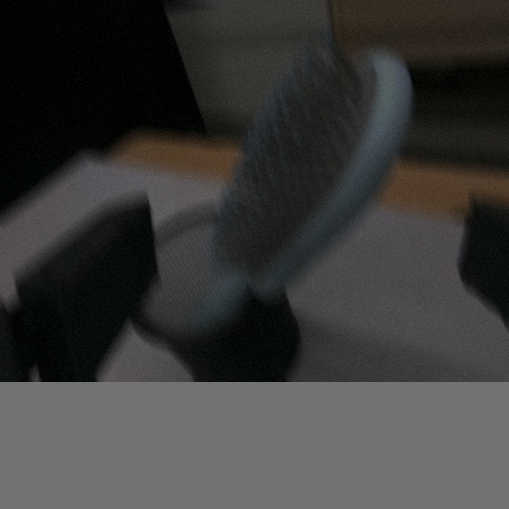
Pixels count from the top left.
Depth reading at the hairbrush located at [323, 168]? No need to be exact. About 108 millimeters.
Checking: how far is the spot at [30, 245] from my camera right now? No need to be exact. About 422 millimeters.
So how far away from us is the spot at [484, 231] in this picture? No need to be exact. About 80 millimeters.
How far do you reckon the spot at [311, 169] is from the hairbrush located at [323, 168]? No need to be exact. About 4 millimeters.
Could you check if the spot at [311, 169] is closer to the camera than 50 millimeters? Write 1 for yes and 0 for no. 0
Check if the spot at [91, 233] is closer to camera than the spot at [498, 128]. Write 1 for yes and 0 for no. 1
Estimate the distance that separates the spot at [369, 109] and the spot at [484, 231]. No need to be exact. About 45 millimeters.
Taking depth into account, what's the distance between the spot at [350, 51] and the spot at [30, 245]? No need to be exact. About 1211 millimeters.
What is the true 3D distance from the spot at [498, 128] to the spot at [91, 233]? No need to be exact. About 1594 millimeters.
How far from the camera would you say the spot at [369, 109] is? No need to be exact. About 101 millimeters.
